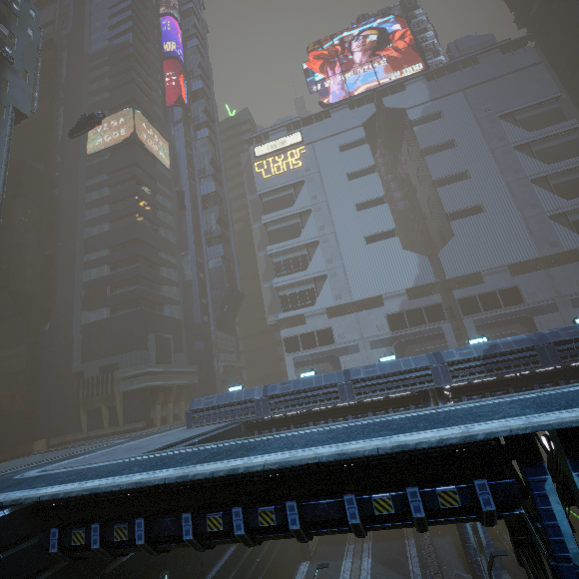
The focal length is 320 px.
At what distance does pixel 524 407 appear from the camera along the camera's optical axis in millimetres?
7997

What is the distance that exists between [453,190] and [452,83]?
788 inches

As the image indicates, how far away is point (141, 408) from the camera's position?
3482 cm

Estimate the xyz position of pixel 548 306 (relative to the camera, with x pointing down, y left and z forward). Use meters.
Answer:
(2.18, -33.63, 41.84)

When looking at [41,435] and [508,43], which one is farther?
[508,43]

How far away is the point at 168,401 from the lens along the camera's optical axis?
126 ft

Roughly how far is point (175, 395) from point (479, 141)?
57668 mm

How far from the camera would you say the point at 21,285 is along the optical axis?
1444 inches

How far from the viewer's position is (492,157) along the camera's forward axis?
157 feet

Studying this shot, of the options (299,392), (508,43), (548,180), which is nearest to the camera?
(299,392)

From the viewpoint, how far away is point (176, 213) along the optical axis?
5121cm

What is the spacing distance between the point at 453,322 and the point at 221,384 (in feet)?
117

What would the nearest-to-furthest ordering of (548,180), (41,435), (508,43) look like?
1. (41,435)
2. (548,180)
3. (508,43)

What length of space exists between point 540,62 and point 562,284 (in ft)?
119

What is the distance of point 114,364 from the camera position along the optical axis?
36889 millimetres

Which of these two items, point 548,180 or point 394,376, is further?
point 548,180

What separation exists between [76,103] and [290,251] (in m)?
40.7

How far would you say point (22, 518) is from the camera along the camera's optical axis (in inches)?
343

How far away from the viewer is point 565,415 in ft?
21.2

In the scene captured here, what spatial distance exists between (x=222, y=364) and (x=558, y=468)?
42.4m

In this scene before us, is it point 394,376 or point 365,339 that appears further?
point 365,339

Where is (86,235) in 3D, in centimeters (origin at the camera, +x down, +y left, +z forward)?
(-754, 2788, 4338)

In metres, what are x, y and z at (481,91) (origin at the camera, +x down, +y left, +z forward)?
(-32.23, -31.15, 50.89)
